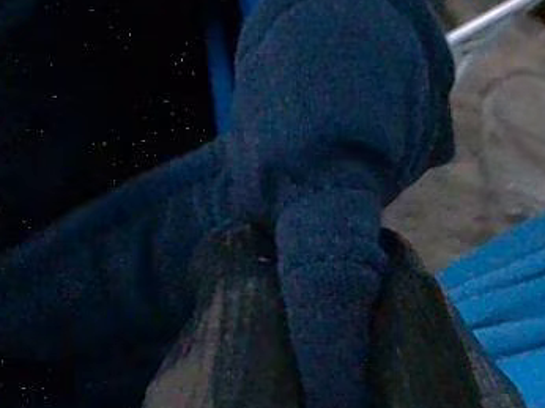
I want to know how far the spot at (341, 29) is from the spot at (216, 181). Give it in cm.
Roughly 3.2 cm in a straight line.
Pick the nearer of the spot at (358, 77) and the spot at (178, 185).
The spot at (358, 77) sits closer.
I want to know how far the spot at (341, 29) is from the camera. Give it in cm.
About 8.3 cm.
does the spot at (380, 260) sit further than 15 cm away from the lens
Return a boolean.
false
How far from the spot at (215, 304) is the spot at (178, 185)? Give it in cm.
roughly 4.4 cm
